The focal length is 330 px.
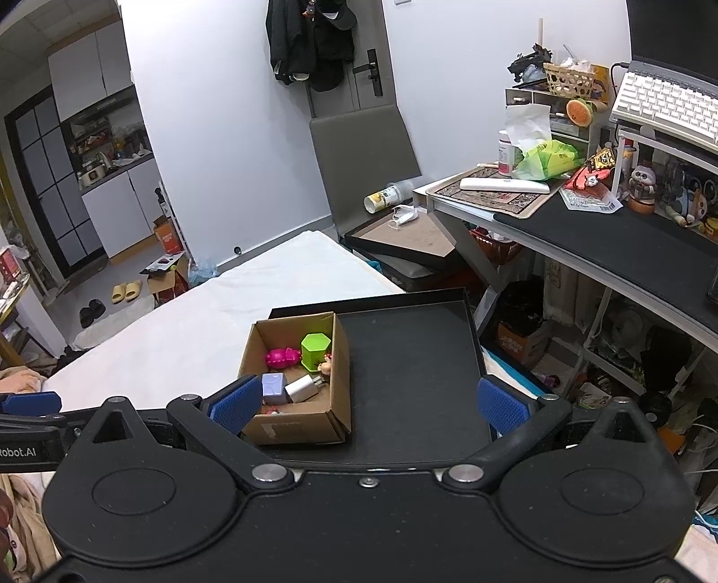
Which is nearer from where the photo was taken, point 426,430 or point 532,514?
point 532,514

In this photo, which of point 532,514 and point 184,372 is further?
point 184,372

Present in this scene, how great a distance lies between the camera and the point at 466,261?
0.824m

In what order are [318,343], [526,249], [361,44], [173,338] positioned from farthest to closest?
1. [361,44]
2. [526,249]
3. [173,338]
4. [318,343]

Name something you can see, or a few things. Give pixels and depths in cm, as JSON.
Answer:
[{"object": "cardboard box", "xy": [296, 427], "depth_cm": 43.2}]

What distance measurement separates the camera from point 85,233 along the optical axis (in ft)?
7.987

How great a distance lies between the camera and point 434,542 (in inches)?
1.58

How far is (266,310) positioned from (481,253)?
1.764ft

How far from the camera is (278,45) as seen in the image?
116.5 centimetres

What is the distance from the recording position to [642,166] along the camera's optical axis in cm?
42.5

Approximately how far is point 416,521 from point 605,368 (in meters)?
0.893

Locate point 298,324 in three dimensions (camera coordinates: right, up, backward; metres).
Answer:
(-0.124, -0.046, -0.577)

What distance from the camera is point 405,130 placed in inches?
46.19

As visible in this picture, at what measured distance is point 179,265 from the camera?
5.585ft

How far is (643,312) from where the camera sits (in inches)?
25.29

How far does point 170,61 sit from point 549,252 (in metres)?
1.830

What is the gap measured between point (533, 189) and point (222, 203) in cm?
166.0

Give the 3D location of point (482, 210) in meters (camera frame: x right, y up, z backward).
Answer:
(0.185, 0.143, -0.511)
